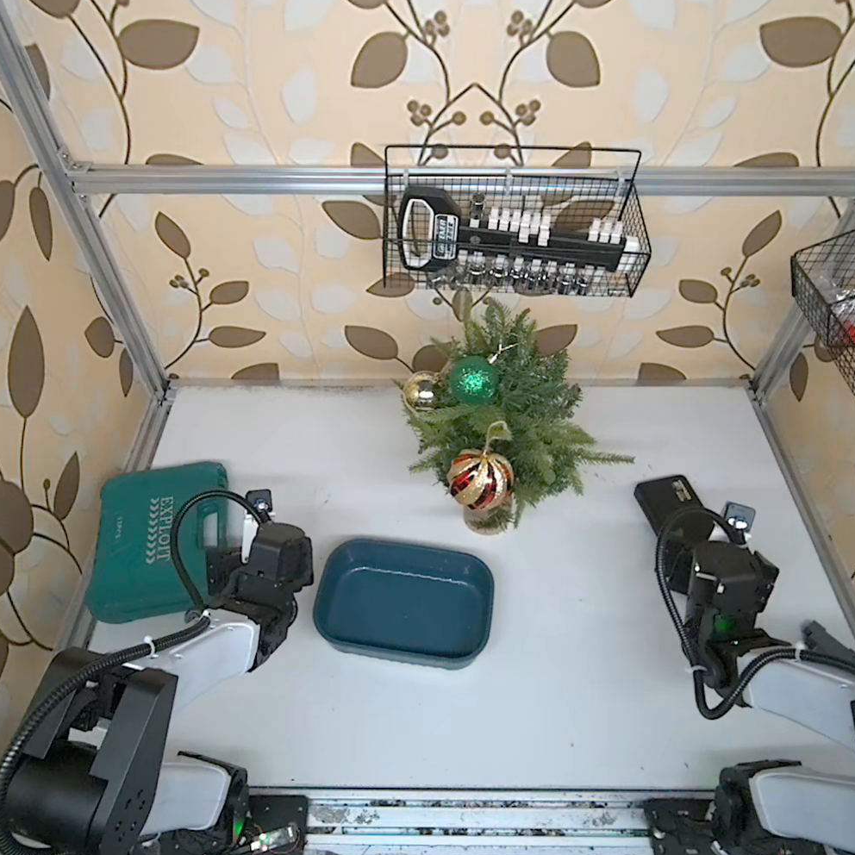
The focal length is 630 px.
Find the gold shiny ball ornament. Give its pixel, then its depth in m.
(422, 391), 0.798 m
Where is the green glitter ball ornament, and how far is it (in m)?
(475, 380), 0.718 m
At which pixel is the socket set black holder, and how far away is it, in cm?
(432, 234), 86.8 cm
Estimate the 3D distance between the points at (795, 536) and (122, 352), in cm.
120.9
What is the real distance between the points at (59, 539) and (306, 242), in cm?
60.4
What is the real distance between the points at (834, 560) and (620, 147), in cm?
74.7
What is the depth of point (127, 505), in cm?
100.0
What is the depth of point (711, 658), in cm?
68.7
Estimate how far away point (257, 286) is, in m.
1.099
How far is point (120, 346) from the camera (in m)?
1.155
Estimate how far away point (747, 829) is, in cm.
65.8
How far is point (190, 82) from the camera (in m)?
0.851
